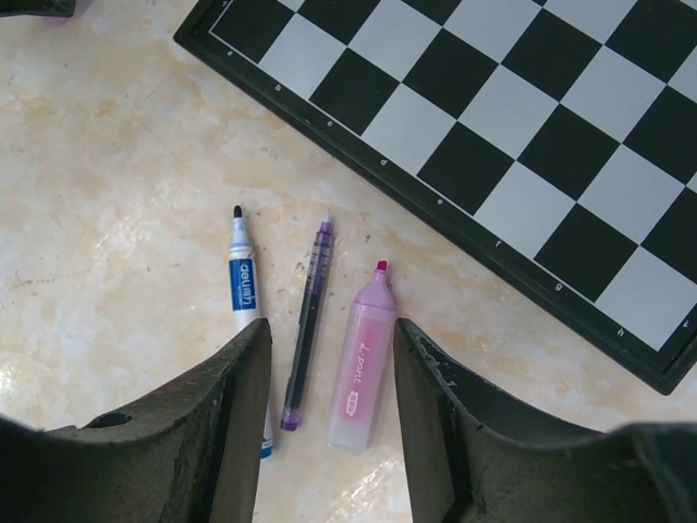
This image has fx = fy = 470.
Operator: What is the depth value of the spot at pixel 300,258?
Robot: The depth is 26.9 centimeters.
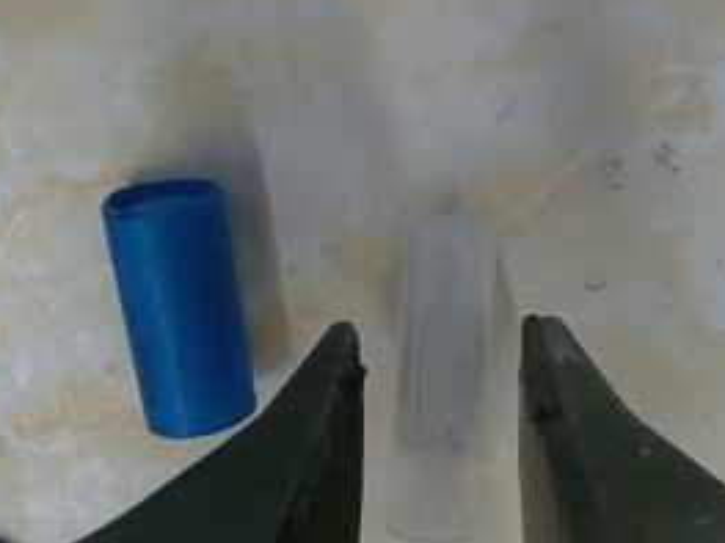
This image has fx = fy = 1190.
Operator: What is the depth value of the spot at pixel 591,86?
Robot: The depth is 15.1 centimeters.
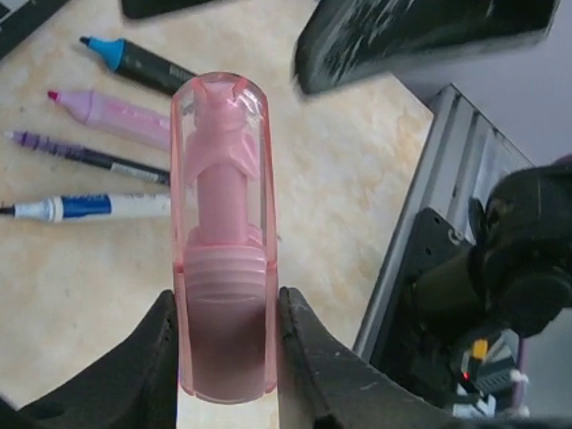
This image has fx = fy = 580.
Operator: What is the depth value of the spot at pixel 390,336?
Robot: The depth is 40.9 centimeters.
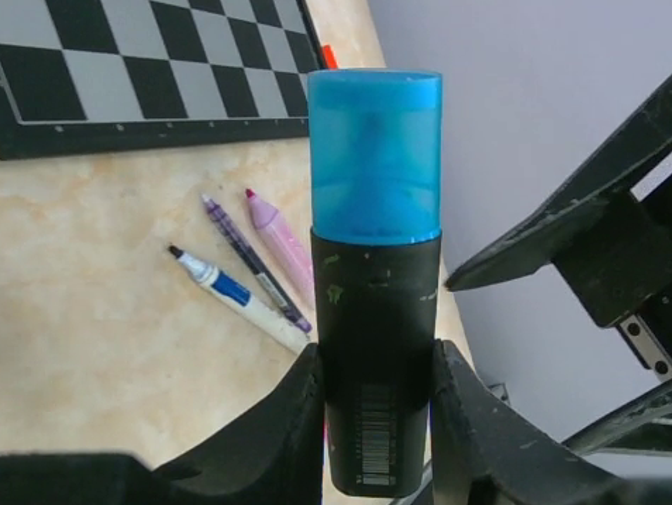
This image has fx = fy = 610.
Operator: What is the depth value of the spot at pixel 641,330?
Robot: The depth is 25.3 centimeters.
